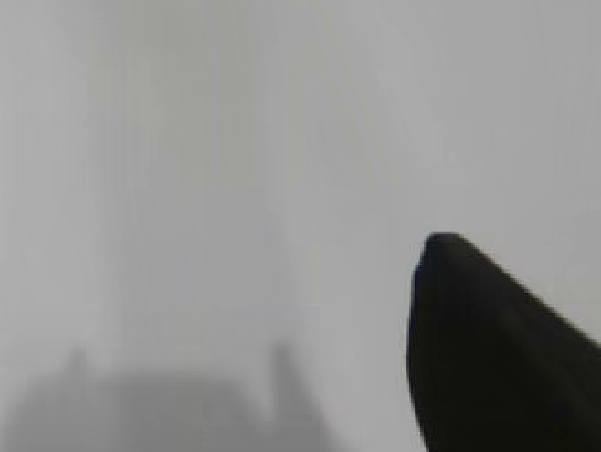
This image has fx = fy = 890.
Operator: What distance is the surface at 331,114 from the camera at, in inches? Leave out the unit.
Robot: 13
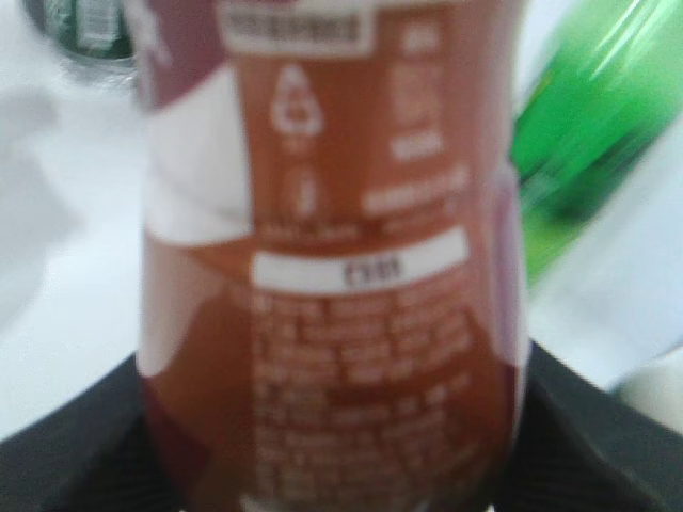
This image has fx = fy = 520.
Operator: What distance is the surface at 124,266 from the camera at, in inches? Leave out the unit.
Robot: 9
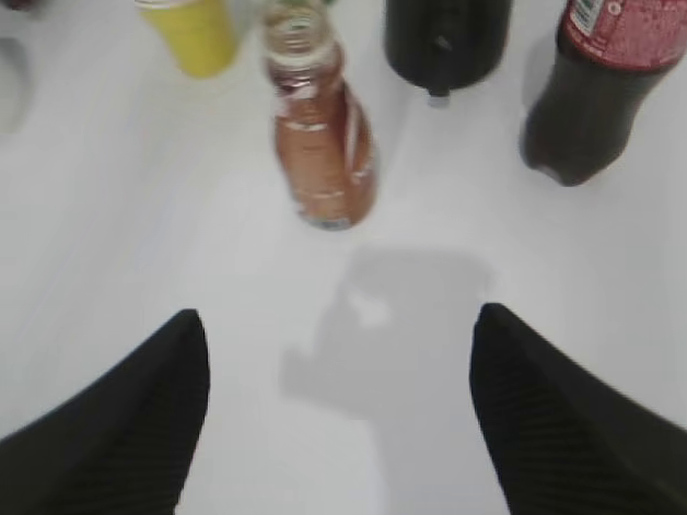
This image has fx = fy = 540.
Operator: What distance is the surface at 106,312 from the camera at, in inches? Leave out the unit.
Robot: 12
